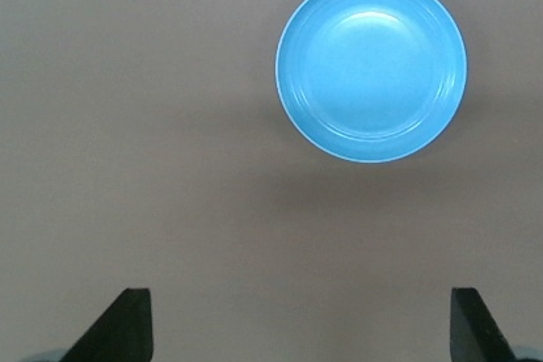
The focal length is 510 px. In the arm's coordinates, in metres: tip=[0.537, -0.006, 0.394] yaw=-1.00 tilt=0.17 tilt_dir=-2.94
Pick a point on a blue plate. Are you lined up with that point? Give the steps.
Blue plate: at (369, 70)
Spot straight below the gripper: (346, 76)
Error right in the image: about 0.024 m
Error up in the image: about 0.006 m
Image right, in the arm's axes = (cos(yaw), sin(yaw)) = (cos(-1.00), sin(-1.00)) = (0.540, -0.841)
Image up, in the arm's axes = (-sin(yaw), cos(yaw)) = (0.841, 0.540)
Move = error right * image right + error up * image up = 0.024 * (0.540, -0.841) + 0.006 * (0.841, 0.540) = (0.018, -0.017) m
Goal = tip + move = (0.537, -0.006) + (0.018, -0.017) = (0.555, -0.023) m
Length of the move = sqrt(0.018^2 + (-0.017)^2) = 0.025 m
Lined up (within 0.02 m)? 0.025 >= 0.02, so no
